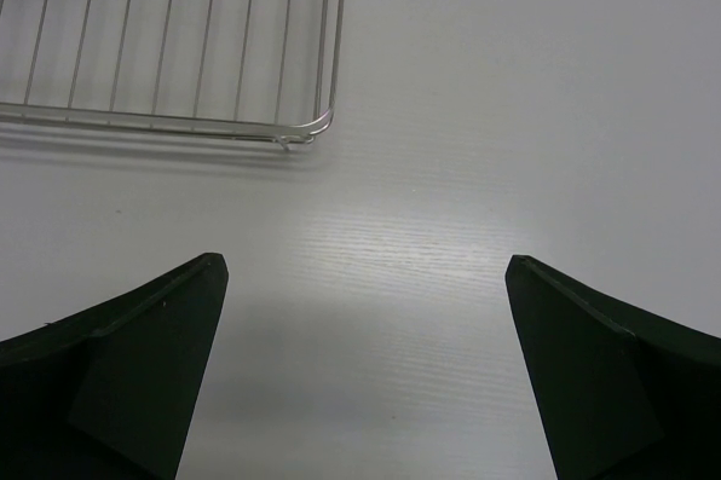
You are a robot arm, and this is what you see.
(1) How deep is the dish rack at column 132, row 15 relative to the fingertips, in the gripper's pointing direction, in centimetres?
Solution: Close to 27.9 cm.
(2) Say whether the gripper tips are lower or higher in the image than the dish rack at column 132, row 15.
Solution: In the image, the gripper tips appear lower than the dish rack at column 132, row 15.
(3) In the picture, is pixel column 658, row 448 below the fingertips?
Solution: Yes.
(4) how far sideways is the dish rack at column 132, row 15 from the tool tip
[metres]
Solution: 0.186 m to the left, approximately.
